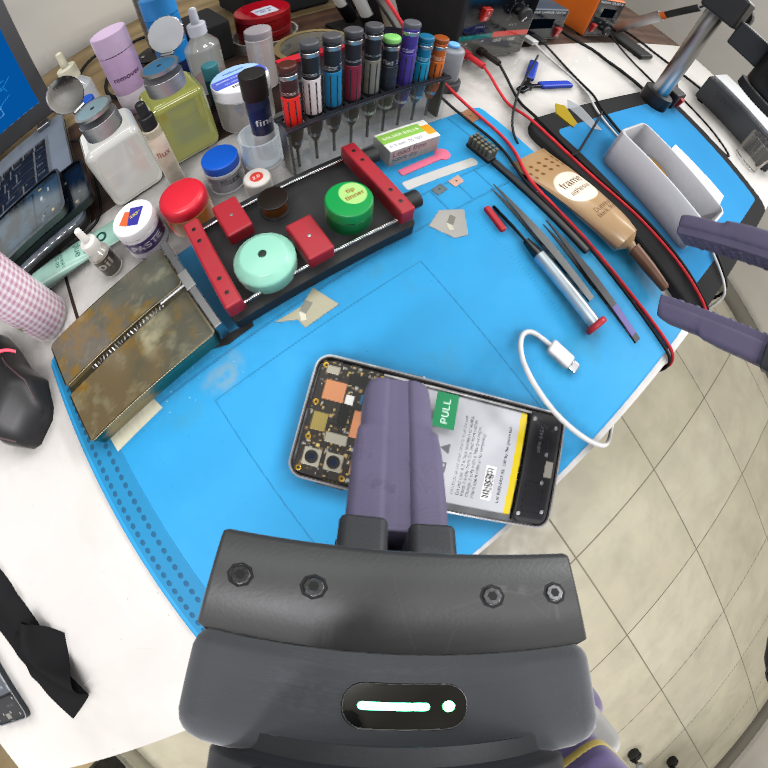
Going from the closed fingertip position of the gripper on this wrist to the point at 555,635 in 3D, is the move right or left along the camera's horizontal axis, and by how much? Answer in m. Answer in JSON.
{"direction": "right", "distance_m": 0.027}

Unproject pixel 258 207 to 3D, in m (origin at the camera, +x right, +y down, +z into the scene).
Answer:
(-0.090, -0.126, 0.250)

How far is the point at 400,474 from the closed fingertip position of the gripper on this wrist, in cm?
4.0

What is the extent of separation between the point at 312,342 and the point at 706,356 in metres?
1.617

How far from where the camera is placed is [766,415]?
1.146 meters

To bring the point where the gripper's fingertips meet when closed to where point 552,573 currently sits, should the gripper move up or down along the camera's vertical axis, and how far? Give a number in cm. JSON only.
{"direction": "down", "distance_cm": 3.2}

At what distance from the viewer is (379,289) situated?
0.253m

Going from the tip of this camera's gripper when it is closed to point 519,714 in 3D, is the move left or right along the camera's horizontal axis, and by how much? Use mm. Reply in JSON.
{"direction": "right", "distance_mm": 17}

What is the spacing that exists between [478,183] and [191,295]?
0.235m

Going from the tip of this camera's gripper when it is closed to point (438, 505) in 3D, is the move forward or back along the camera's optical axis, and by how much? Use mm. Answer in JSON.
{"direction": "back", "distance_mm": 43}

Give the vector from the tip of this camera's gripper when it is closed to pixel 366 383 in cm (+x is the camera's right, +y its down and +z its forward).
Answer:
(-1.4, -0.5, 10.0)

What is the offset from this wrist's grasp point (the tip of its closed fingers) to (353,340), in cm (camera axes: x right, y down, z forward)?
(-2.3, -3.2, 11.3)

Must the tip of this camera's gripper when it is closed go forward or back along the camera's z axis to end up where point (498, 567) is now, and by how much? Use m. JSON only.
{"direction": "back", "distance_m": 0.065}

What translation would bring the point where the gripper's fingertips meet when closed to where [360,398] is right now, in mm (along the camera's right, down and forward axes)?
(-18, 4, 98)

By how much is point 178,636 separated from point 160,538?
0.069 metres

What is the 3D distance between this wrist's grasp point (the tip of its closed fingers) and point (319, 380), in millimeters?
108

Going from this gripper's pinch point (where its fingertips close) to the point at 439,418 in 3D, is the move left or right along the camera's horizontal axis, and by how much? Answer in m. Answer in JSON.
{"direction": "right", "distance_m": 0.029}

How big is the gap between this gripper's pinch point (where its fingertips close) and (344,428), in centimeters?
10.0

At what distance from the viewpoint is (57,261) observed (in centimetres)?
23.0

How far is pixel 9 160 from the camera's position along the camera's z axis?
251mm
